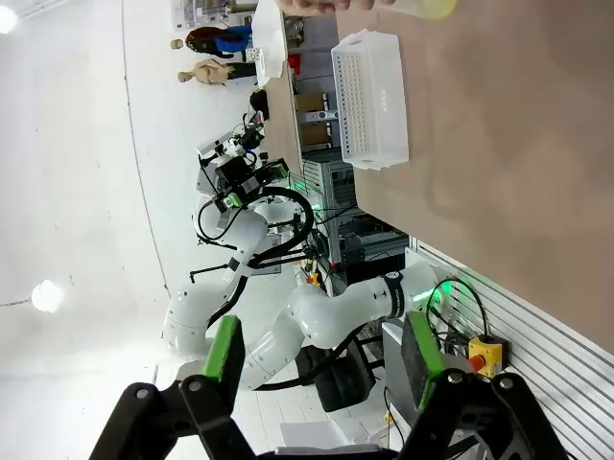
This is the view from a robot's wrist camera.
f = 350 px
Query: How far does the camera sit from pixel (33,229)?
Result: I'd estimate 3.29 metres.
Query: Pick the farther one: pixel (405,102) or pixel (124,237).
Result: Pixel (124,237) is deeper.
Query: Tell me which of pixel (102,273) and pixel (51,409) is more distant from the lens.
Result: Pixel (102,273) is further.
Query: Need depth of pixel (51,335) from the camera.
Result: I'd say 3.44 metres.
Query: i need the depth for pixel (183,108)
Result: About 3.50 metres.
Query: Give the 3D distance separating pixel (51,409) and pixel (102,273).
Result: Somewhere around 1.79 metres.
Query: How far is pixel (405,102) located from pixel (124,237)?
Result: roughly 3.86 metres
